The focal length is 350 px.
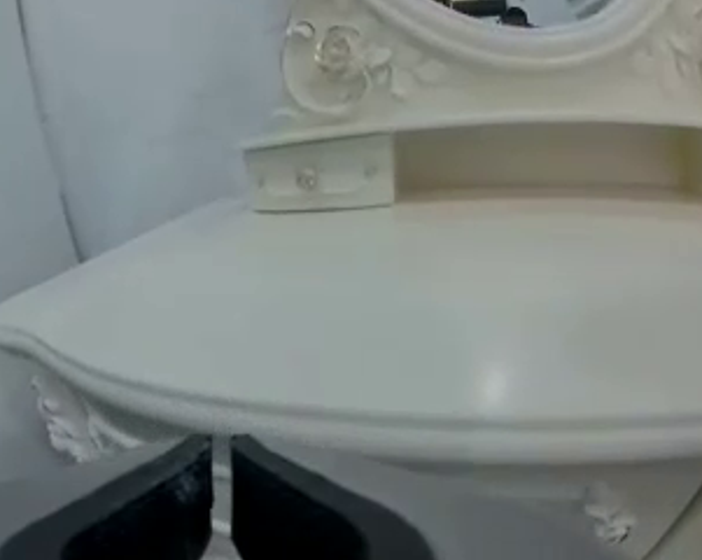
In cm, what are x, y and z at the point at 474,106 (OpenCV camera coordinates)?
(16.2, -20.7, 42.4)

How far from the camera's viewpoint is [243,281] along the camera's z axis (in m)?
0.233

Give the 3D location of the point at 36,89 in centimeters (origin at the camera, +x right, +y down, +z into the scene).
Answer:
(-71.8, -47.7, 53.9)

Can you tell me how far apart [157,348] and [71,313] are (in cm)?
10.1

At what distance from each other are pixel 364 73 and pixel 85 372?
0.455m

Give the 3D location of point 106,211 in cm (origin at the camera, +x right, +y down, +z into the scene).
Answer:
(-55.0, -16.1, 65.5)

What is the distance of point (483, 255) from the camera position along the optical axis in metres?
0.254

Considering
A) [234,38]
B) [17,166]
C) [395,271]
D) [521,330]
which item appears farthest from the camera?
[17,166]

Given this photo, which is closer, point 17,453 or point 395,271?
point 395,271

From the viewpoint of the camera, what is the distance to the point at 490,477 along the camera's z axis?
4.64 inches

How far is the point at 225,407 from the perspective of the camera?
124 millimetres

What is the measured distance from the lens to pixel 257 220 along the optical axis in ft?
1.292

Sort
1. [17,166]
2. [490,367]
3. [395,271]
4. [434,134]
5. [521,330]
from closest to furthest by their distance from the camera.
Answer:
[490,367]
[521,330]
[395,271]
[434,134]
[17,166]

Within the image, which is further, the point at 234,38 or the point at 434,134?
the point at 234,38

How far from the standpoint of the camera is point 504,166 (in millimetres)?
433

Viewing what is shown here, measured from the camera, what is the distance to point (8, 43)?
438 millimetres

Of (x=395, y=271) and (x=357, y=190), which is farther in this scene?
(x=357, y=190)

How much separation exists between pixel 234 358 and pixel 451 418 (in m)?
0.091

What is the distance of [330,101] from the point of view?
447mm

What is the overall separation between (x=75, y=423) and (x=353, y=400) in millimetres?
271

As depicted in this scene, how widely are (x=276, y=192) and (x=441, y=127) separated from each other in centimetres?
19.1

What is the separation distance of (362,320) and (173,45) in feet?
1.973

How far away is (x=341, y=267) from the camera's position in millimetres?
247
